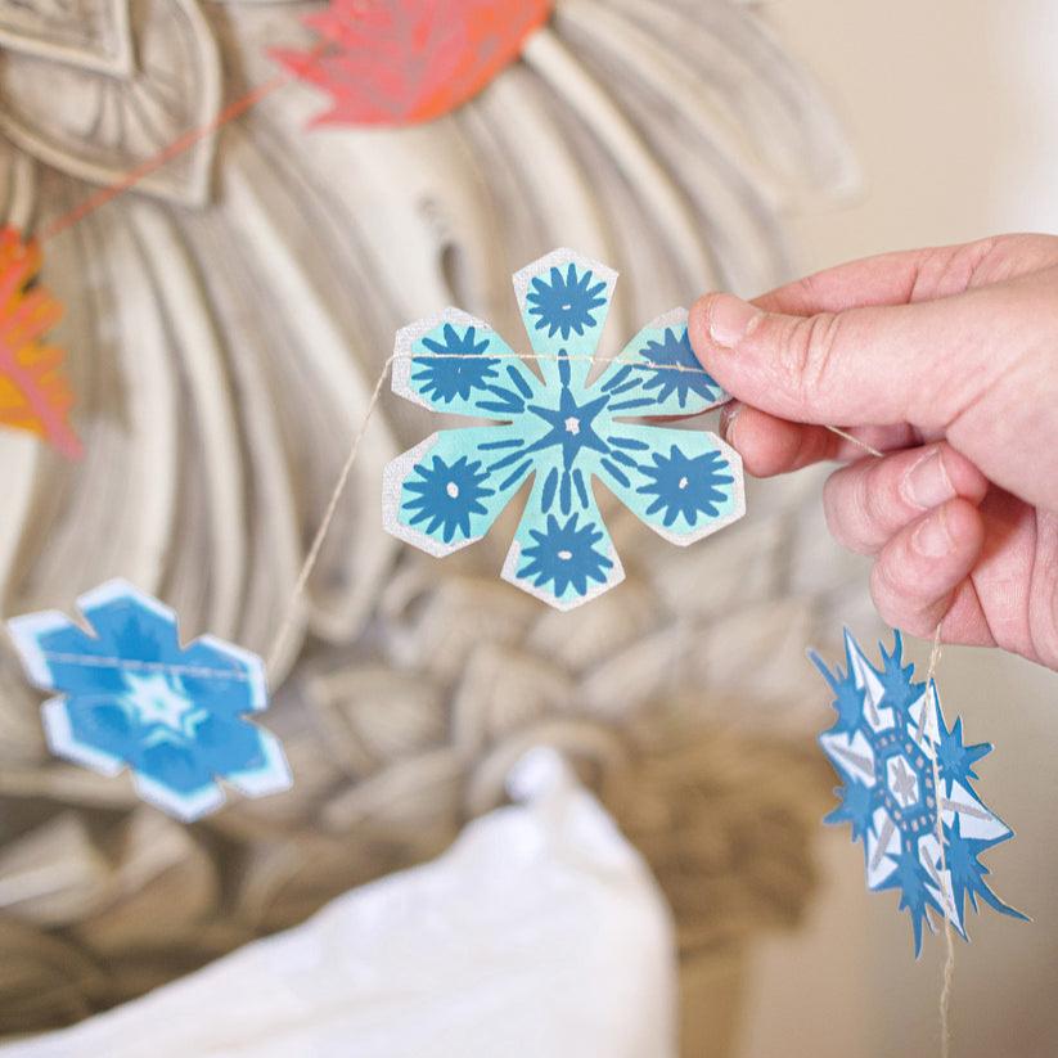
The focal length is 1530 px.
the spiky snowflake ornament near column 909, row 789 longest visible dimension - 2.8 inches
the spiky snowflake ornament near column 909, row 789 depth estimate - 12.9 inches
